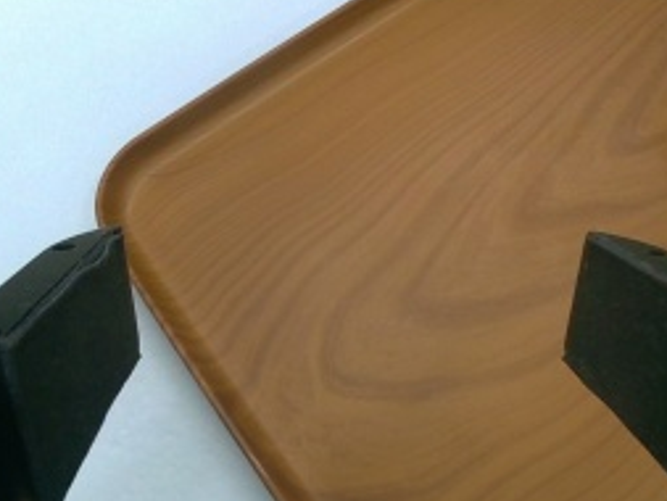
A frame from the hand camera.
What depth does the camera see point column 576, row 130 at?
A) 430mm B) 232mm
B) 232mm
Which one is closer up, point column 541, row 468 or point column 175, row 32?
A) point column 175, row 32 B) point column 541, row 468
B) point column 541, row 468
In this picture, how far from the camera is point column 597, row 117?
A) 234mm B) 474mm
A) 234mm
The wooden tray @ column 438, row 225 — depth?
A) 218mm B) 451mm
A) 218mm
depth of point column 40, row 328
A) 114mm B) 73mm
B) 73mm
